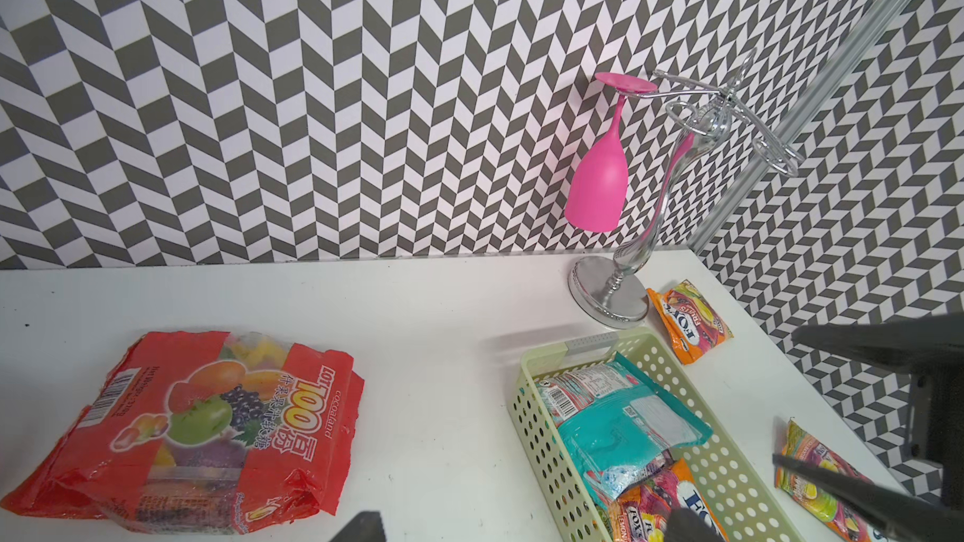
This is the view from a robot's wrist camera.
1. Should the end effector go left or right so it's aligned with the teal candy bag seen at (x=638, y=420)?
Right.
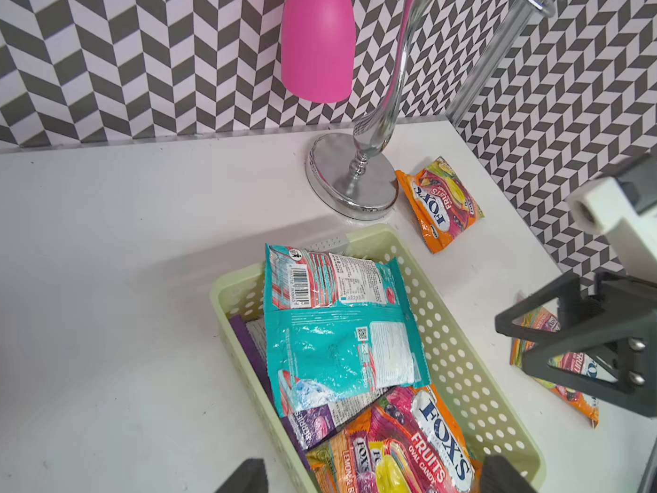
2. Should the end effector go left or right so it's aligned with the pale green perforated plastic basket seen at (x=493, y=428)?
Right.
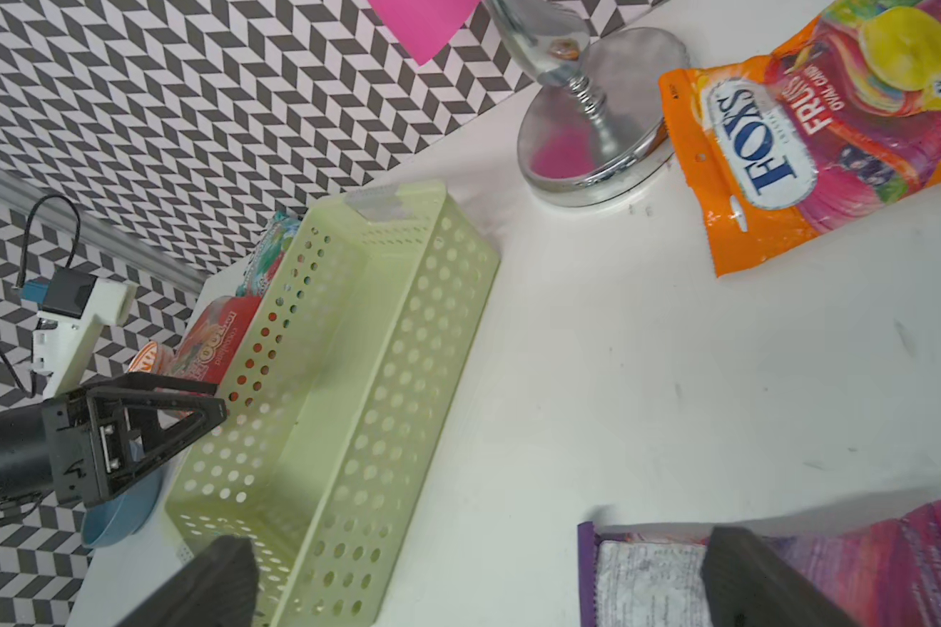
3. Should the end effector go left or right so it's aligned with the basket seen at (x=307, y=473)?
Left.
